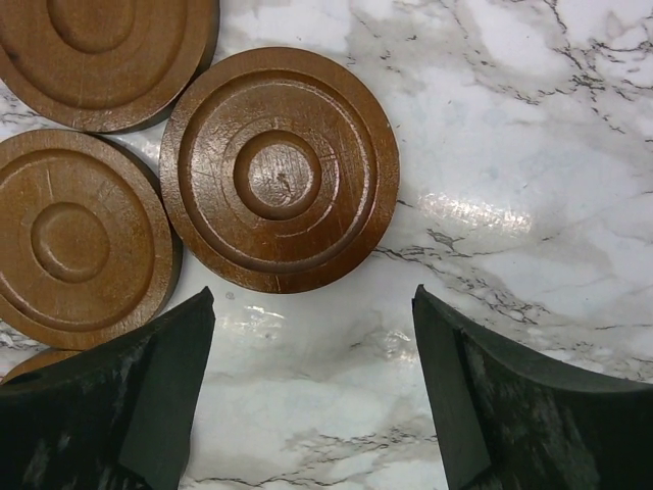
Operator: am i right that the point at (615,22) is further from camera than the point at (146,423)
Write 1 for yes and 0 for no.
Robot: 1
Operator: What's the distance to the point at (336,366) from the camera position?
Robot: Around 208 millimetres
Operator: What's nearer the camera in this picture, the point at (626,86) or the point at (516,374)?
Robot: The point at (516,374)
Operator: Calculate the distance from the point at (146,423) to the point at (548,457).
Robot: Around 83 millimetres
Operator: From the camera, how far is the point at (510,105)?
Robot: Around 179 millimetres
Operator: does the point at (548,457) sit further than 100 millimetres away from the lens
Write 1 for yes and 0 for no.
Robot: 0
